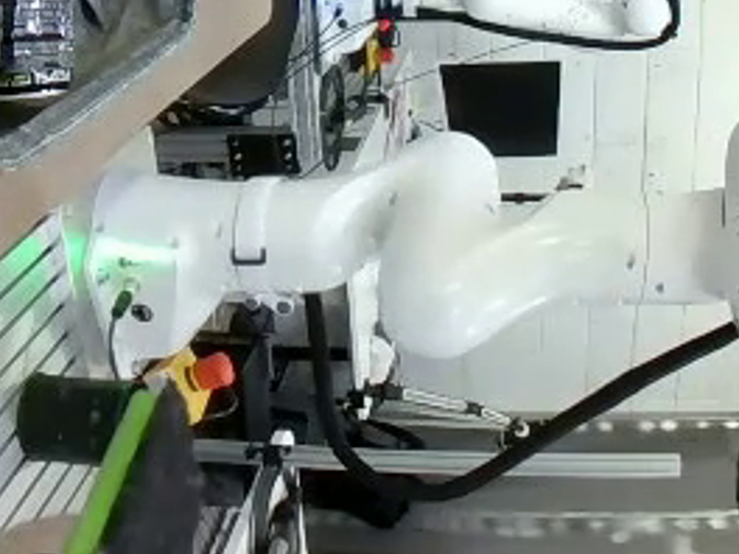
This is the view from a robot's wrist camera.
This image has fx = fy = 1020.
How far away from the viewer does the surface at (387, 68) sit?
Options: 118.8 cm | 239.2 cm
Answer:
239.2 cm
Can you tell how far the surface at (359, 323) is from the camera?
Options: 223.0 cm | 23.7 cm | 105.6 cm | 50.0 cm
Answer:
223.0 cm
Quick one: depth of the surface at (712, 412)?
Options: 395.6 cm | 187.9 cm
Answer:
395.6 cm
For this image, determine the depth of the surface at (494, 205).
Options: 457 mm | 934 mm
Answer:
934 mm
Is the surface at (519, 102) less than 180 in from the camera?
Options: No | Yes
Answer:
Yes
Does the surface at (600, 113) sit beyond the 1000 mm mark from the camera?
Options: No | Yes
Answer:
Yes
